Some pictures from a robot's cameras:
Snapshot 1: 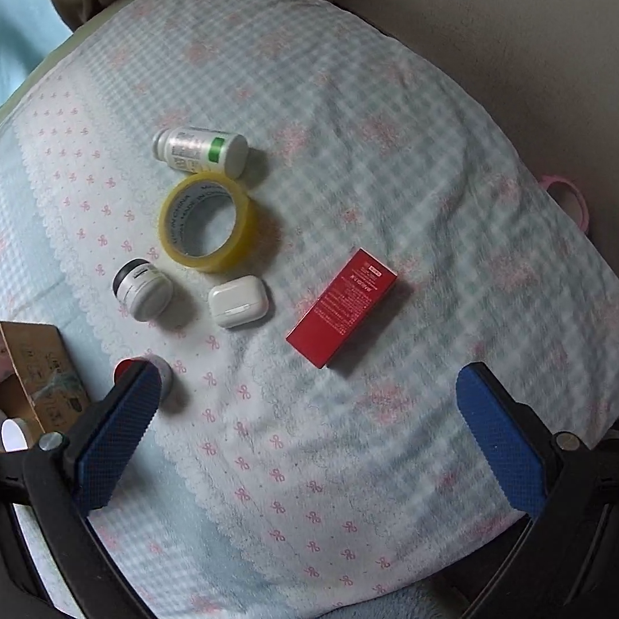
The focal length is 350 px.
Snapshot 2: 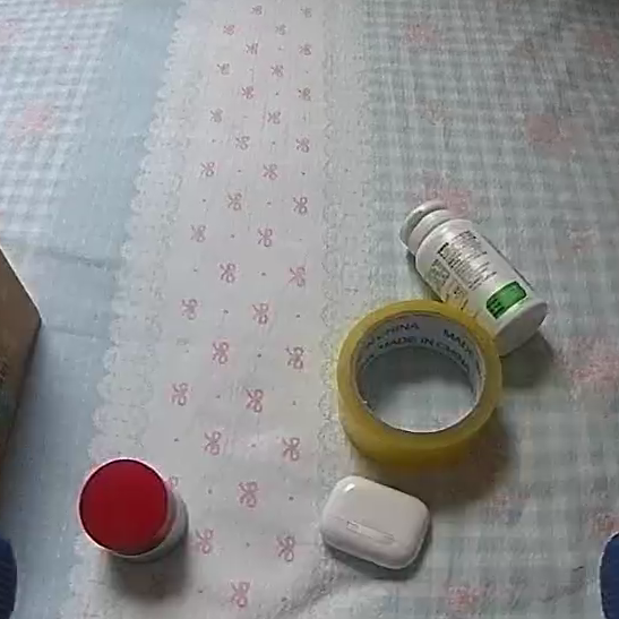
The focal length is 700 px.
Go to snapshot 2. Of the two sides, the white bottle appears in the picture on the right.
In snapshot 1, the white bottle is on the left.
